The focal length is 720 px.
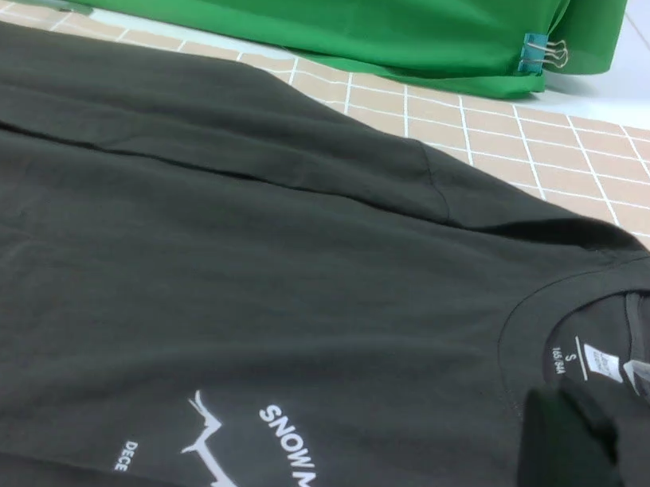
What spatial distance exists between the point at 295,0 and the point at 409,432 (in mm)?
432

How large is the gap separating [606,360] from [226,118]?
0.945 feet

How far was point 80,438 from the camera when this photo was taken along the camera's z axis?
0.930 ft

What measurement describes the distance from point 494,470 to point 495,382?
0.170 ft

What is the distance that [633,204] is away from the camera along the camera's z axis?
19.87 inches

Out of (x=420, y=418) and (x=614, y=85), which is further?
(x=614, y=85)

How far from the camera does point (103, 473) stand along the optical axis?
0.273m

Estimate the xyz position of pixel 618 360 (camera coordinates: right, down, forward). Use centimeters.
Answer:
(14.8, 5.9, 35.9)

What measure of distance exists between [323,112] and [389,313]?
20.1 centimetres

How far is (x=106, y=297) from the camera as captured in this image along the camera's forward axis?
13.73 inches

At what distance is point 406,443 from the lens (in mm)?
305

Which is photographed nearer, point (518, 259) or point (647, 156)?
point (518, 259)

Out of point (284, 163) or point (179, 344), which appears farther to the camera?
point (284, 163)

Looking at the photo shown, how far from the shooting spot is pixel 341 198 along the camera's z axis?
44.8cm

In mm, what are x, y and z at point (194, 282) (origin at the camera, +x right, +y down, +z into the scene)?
(-65, 19, 367)

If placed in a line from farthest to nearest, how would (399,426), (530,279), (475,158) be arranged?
(475,158) → (530,279) → (399,426)

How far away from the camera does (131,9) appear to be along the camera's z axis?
2.129ft

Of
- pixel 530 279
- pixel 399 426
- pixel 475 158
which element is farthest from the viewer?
pixel 475 158

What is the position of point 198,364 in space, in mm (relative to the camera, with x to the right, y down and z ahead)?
(-56, 54, 323)

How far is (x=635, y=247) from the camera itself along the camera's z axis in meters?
0.441

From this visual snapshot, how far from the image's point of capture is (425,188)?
0.469 m

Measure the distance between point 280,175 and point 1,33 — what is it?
26.0 cm

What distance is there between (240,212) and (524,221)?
0.177 meters
